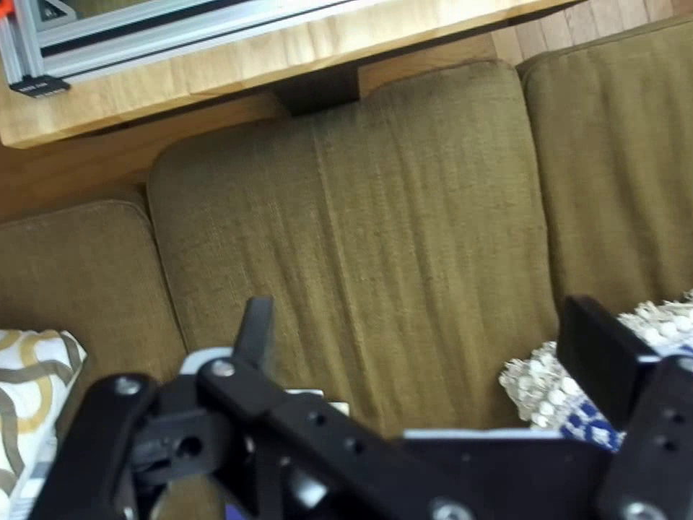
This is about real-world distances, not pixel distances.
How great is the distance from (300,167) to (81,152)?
80.5cm

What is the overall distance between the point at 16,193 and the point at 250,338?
140.9 cm

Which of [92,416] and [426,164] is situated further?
[426,164]

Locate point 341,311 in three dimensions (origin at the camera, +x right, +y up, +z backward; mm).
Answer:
(-8, -73, -744)

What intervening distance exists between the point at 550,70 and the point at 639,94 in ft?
0.376

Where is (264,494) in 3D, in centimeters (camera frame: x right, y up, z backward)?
(-1.5, -4.3, -9.7)

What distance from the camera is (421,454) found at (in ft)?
0.298

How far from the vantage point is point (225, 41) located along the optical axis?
0.474 meters

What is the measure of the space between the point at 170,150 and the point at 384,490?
2.492 ft

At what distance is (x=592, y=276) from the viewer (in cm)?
74.2

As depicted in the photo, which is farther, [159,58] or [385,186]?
[385,186]

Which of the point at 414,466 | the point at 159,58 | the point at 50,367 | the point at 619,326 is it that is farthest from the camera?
the point at 50,367

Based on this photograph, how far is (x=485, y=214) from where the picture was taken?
2.393ft

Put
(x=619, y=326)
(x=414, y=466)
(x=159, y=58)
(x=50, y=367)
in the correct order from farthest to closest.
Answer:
(x=50, y=367)
(x=159, y=58)
(x=619, y=326)
(x=414, y=466)

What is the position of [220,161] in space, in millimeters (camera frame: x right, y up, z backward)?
(-176, 137, -729)

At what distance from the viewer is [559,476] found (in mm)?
89

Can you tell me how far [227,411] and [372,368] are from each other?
665mm

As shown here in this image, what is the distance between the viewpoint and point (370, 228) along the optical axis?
726 mm

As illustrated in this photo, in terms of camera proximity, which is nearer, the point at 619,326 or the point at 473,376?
the point at 619,326

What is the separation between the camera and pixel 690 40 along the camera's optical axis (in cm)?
69.4

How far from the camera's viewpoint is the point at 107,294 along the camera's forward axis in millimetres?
766

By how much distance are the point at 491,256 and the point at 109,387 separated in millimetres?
681

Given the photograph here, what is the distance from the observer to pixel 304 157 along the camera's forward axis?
2.353 feet
